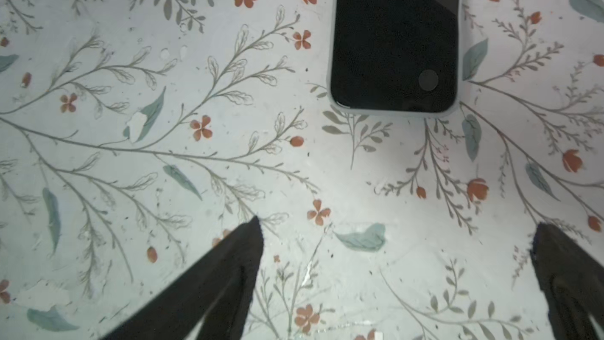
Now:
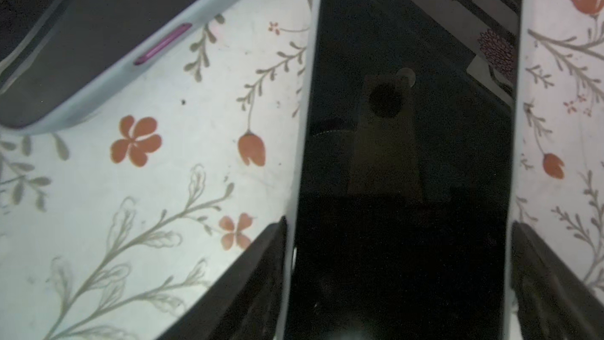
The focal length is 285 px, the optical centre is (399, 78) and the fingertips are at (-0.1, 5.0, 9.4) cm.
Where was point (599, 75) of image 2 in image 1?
out of view
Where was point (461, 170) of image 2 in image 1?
out of view
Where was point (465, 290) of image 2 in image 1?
[434, 58]
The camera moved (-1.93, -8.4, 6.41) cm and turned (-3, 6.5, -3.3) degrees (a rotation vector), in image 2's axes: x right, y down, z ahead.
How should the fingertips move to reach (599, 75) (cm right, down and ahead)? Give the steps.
Match in image 1: out of view, so can't triangulate
Depth ≈ 11.2 cm
Right of the camera = (x − centre x) × depth / focal length = (599 − 399) × 11.2 / 285 = 7.9 cm
Down from the camera = (y − centre y) × depth / focal length = (75 − 78) × 11.2 / 285 = -0.1 cm
From the fingertips = (right, down, depth) − fingertips = (7.9, -0.1, 11.2) − (-0.1, 5.0, 9.4) = (8.0, -5.1, 1.8) cm
Between the fingers? no
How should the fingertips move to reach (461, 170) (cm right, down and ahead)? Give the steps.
Match in image 1: out of view, so can't triangulate
Depth ≈ 9.7 cm
Right of the camera = (x − centre x) × depth / focal length = (461 − 399) × 9.7 / 285 = 2.1 cm
Down from the camera = (y − centre y) × depth / focal length = (170 − 78) × 9.7 / 285 = 3.1 cm
From the fingertips = (right, down, depth) − fingertips = (2.1, 3.1, 9.7) − (-0.1, 5.0, 9.4) = (2.2, -1.9, 0.3) cm
Between the fingers? maybe
